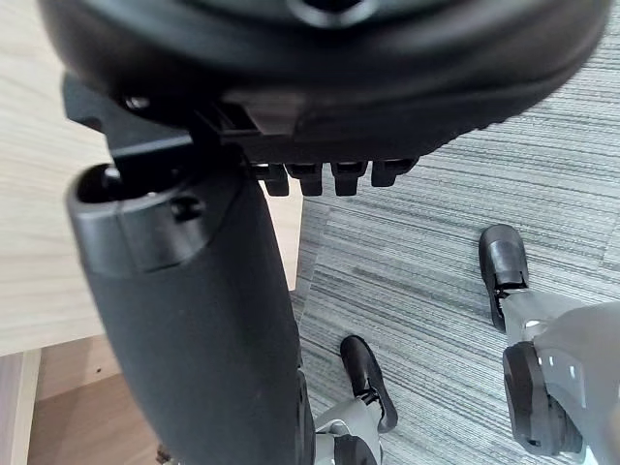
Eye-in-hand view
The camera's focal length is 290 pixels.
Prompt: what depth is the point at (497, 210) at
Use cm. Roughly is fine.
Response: The depth is 54 centimeters.

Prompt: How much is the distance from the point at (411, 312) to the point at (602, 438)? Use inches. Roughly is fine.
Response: roughly 16 inches

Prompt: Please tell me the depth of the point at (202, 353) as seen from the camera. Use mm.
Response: The depth is 62 millimeters.

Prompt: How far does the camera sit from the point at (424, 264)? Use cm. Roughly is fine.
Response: 59 centimeters, roughly.

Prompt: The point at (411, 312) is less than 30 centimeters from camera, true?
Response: No

